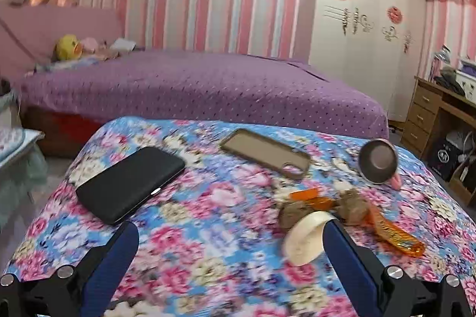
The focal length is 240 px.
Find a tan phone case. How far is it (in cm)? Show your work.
Position in the image: (266, 153)
Edge pixels: (227, 136), (308, 170)
Apparent span = sqrt((308 - 227)^2 + (170 - 136)^2) = 88 px
Actual span ≈ 15.4 cm
Distance = focal length * actual span / apparent span = 240 * 15.4 / 88 = 42.0 cm
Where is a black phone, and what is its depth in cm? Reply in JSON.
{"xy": [132, 185], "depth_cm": 27.7}
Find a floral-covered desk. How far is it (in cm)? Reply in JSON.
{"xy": [214, 298], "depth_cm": 17.7}
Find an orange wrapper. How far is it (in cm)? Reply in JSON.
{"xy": [394, 235], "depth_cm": 24.7}
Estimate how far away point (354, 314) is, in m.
0.160
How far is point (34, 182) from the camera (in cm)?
50.2
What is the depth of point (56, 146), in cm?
105.0
